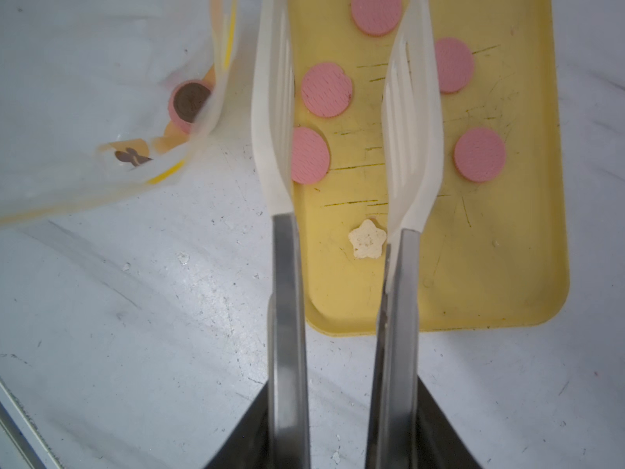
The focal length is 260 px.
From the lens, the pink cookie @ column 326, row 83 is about 0.218 m away.
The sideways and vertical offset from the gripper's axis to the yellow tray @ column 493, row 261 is 0.123 m to the right and 0.029 m down.
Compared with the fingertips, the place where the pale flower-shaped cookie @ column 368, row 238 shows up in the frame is higher.
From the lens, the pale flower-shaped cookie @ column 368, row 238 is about 0.215 m away.
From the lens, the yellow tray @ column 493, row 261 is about 0.220 m away.
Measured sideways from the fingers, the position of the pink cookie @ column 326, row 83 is 0.016 m to the left.
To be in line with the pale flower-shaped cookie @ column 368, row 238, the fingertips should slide 0.018 m to the right.
